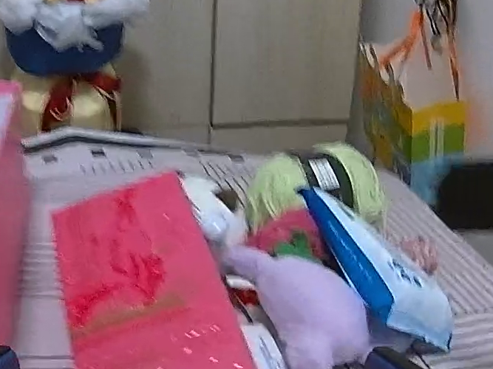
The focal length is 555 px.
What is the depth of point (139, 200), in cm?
35.5
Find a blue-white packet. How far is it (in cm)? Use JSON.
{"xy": [381, 270], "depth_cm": 30.5}
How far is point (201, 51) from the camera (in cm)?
112.2
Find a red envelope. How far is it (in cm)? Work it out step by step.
Pixel: (152, 314)
Edge pixels: (69, 339), (225, 286)
Size in the image = √((225 − 69)² + (339 − 286)²) = 165 px
True size ≈ 8.9 cm
Depth = focal length × true size / size in the image = 555 × 8.9 / 165 = 29.9 cm
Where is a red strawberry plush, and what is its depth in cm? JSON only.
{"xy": [285, 237], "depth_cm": 35.4}
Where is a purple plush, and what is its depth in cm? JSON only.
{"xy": [307, 307], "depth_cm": 28.9}
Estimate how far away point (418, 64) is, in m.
0.804
